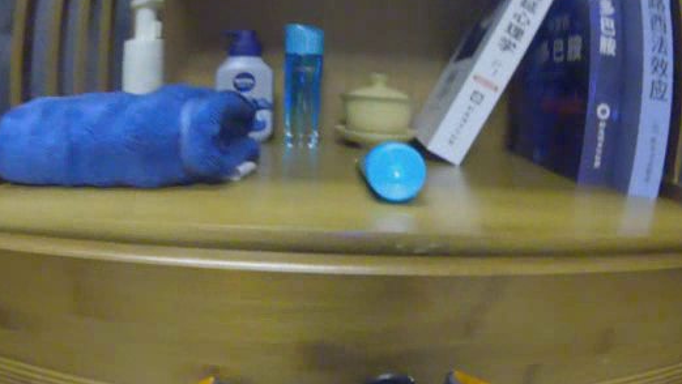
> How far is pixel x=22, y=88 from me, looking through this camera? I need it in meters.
About 0.244 meters.
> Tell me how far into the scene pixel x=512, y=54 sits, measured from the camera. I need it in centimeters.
It's about 33.6 centimeters away.
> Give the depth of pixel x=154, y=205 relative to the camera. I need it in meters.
I'd say 0.201 meters.
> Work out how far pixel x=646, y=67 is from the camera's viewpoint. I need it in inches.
Looks like 10.5 inches.
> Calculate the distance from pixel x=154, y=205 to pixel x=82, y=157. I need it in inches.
Looks like 2.4 inches.
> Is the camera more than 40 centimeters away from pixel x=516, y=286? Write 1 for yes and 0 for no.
0
